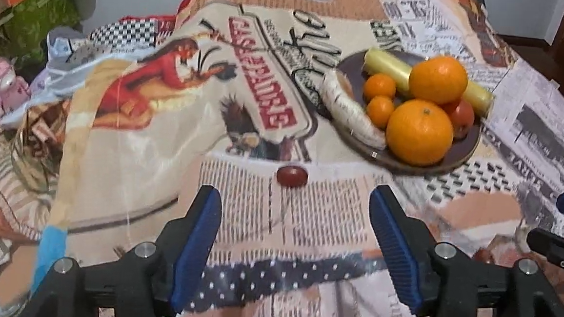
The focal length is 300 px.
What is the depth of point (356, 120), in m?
0.289
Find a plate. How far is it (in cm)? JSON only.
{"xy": [462, 148], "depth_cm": 29.5}
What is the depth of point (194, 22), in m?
0.423
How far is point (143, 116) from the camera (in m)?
0.296
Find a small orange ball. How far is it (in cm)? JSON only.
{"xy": [378, 85], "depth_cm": 33.0}
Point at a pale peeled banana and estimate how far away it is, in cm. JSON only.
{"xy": [349, 113], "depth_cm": 29.2}
